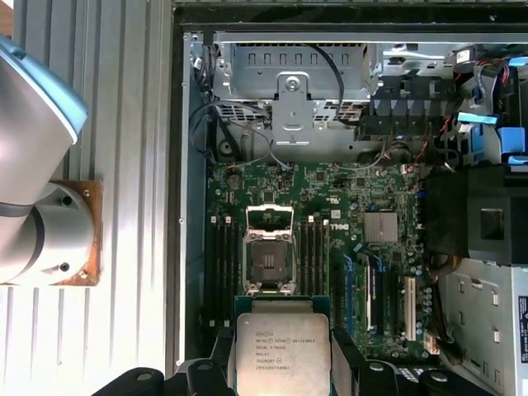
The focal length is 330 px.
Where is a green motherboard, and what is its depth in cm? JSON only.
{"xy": [355, 253], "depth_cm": 46.4}
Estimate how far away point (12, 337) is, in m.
0.487
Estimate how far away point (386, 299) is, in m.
0.457
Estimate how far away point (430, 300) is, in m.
0.455
